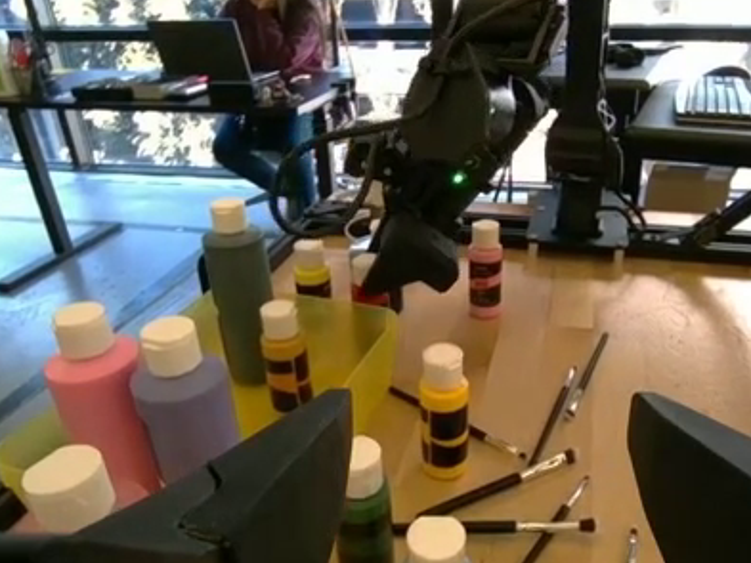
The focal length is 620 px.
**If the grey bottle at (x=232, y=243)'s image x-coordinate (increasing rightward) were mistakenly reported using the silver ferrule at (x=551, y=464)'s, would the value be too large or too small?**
too large

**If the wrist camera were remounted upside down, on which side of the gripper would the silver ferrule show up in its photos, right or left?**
left

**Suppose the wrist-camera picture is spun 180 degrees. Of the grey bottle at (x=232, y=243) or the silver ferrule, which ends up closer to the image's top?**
the silver ferrule

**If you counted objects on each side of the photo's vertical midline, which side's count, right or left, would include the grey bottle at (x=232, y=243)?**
left

